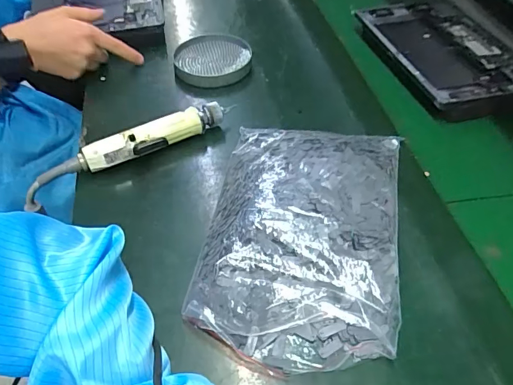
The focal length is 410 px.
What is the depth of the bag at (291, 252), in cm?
39.9
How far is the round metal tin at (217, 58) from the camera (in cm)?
61.1
